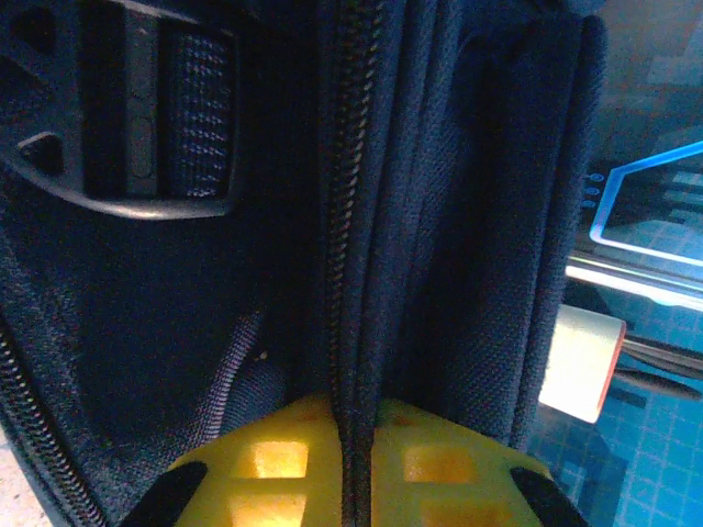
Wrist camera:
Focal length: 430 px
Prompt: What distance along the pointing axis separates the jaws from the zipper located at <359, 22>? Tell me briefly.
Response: 5 mm ahead.

